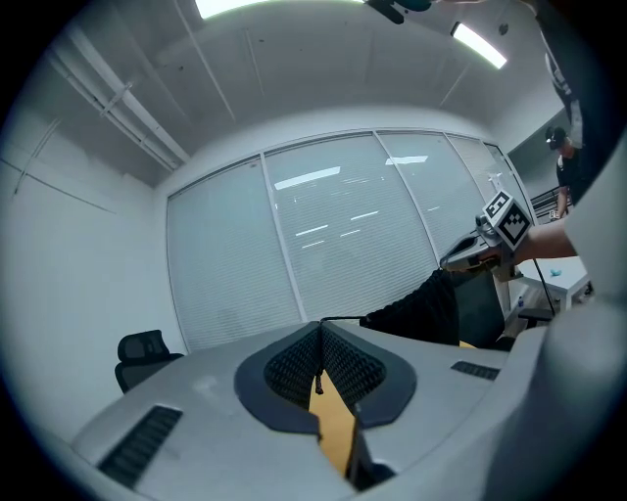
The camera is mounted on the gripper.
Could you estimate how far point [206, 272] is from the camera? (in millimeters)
980
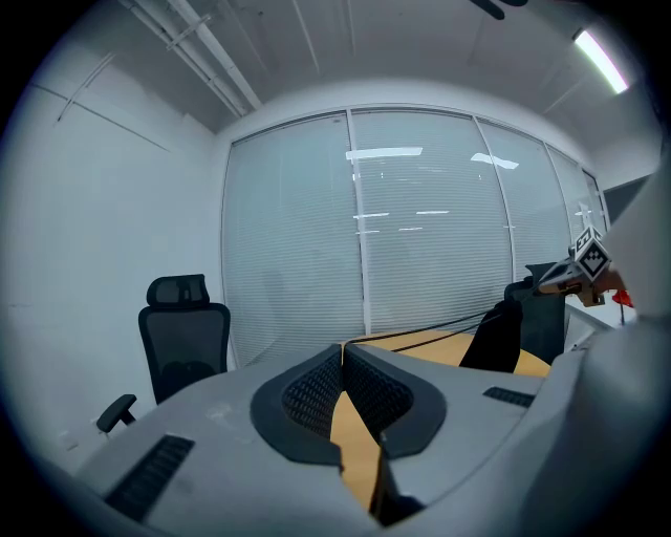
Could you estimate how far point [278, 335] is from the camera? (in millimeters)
1027
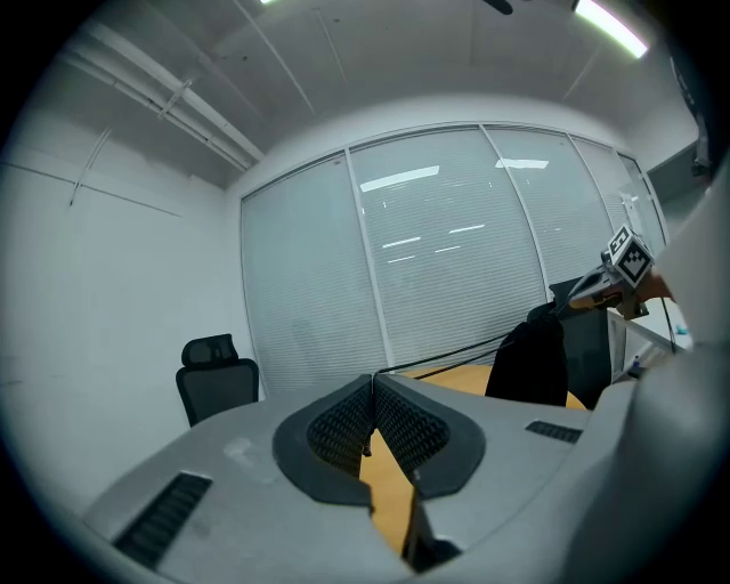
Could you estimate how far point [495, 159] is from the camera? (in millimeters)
879
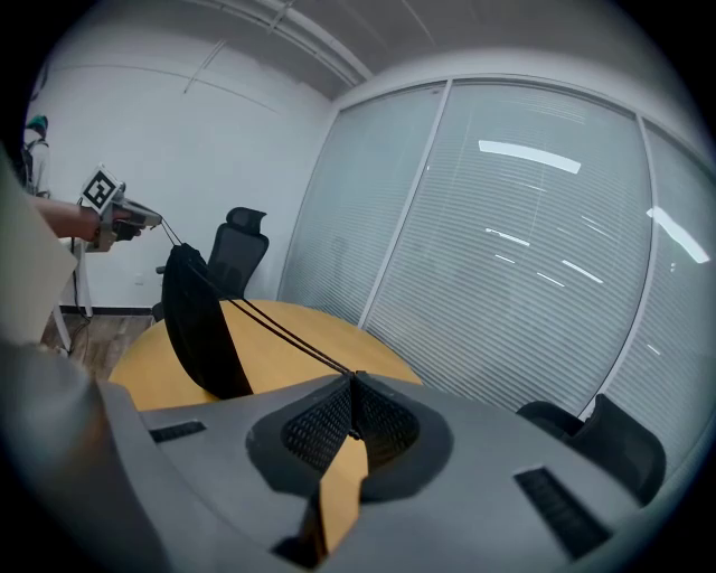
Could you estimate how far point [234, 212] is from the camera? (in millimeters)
1015
